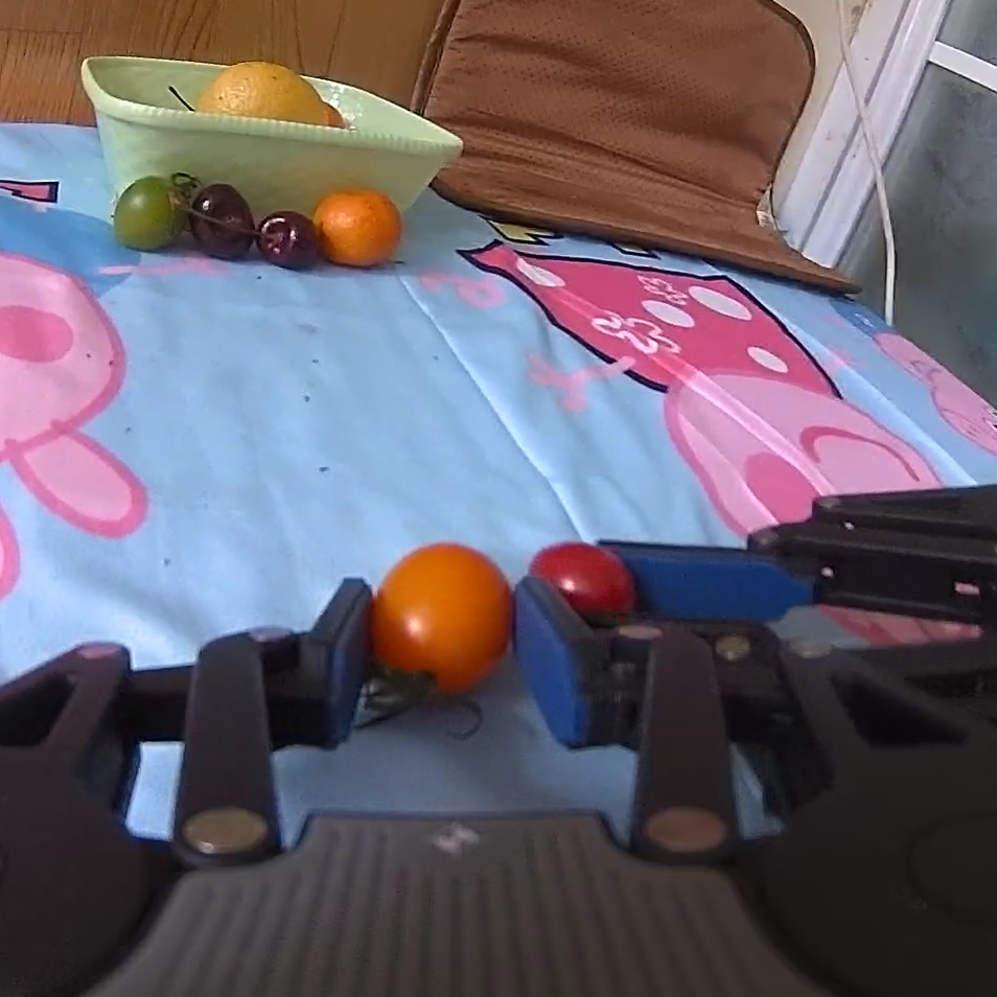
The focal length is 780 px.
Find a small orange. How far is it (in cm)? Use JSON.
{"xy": [358, 227], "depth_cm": 31.5}
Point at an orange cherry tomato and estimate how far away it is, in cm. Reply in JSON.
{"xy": [442, 616], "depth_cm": 14.4}
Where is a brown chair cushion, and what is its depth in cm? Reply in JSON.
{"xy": [625, 86], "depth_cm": 58.4}
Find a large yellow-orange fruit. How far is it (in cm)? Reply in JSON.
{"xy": [264, 93], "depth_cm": 34.2}
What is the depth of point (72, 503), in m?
0.170
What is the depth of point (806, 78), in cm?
65.5
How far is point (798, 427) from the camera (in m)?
0.327
